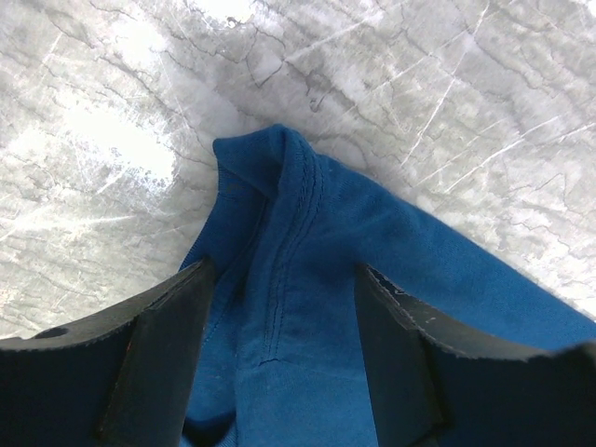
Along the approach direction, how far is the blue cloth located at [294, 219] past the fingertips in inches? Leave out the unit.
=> 0.3
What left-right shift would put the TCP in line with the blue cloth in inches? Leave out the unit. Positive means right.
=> 0.2
